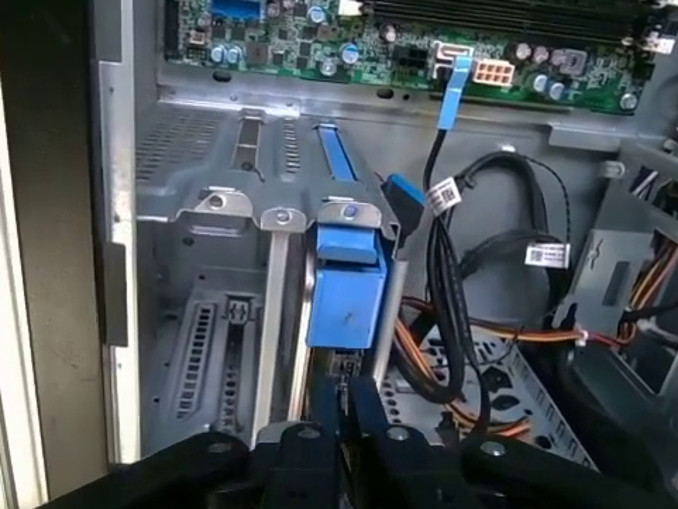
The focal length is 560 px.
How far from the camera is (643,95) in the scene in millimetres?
310

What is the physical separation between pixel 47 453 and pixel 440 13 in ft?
0.799

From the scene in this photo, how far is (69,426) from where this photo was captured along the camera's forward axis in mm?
158

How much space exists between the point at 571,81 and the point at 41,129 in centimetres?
26.0

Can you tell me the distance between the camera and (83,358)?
0.149m

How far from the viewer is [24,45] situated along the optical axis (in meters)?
0.112

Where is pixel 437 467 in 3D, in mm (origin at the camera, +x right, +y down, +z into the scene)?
(17, 38, 101)

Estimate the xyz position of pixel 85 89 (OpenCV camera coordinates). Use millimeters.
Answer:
(-56, -36, 118)

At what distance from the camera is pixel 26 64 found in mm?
114

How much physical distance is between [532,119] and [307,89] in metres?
0.123

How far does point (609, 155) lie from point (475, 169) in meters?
0.081

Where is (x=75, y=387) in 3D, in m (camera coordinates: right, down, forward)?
(-0.074, 0.037, 0.152)

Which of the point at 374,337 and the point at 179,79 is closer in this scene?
the point at 374,337

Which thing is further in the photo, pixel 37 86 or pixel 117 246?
pixel 117 246

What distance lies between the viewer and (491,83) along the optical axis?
276 millimetres

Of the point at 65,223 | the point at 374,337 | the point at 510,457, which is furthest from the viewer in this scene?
the point at 374,337

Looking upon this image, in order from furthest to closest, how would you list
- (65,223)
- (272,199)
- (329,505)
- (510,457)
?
1. (272,199)
2. (65,223)
3. (510,457)
4. (329,505)

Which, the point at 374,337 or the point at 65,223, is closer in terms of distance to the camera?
the point at 65,223

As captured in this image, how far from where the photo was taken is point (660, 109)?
1.032ft

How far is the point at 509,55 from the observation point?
10.92 inches

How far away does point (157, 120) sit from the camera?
245 mm

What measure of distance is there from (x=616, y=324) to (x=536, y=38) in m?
0.158

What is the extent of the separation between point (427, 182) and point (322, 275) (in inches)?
5.17
